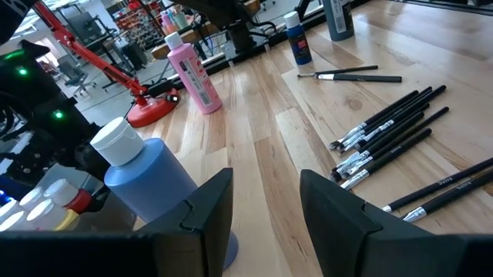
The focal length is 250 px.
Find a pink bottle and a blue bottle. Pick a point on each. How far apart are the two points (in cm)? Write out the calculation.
Pink bottle: at (182, 56), depth ≈ 44.9 cm
Blue bottle: at (148, 179), depth ≈ 16.7 cm
Difference in the image plane ≈ 18.6 cm
Depth difference = 44.9 − 16.7 = 28.2 cm
Distance = √(difference in the image plane² + depth difference²) = √(18.6² + 28.2²) = 33.8 cm
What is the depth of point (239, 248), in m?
0.249
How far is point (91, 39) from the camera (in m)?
4.698
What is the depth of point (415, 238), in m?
0.044
